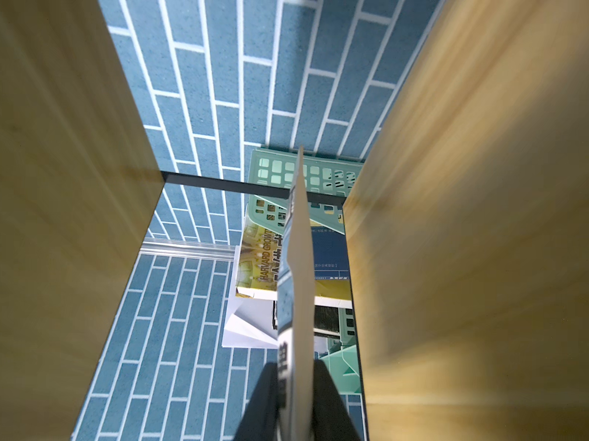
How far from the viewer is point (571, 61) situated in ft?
0.234

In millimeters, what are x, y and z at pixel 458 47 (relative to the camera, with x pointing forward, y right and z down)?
(114, 72, -71)

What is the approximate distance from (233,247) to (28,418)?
61.7 cm

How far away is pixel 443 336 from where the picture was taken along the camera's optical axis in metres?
0.103

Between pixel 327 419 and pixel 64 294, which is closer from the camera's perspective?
pixel 327 419

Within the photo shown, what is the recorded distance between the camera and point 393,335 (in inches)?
5.42

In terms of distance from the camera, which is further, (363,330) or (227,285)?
(227,285)

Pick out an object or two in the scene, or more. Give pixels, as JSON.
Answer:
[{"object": "held blue-grey pouch", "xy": [300, 266]}]

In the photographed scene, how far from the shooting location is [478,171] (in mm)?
95

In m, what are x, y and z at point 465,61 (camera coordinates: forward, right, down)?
(0.108, 0.071, -0.062)

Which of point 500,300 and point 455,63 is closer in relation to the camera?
point 500,300

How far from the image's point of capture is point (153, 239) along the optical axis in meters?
0.666

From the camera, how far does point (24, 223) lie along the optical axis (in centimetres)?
8.7

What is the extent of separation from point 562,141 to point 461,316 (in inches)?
2.37

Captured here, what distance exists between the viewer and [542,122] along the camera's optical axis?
76 millimetres

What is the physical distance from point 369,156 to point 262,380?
0.533ft

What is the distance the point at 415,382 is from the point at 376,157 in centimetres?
13.1

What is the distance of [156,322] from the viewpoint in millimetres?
601
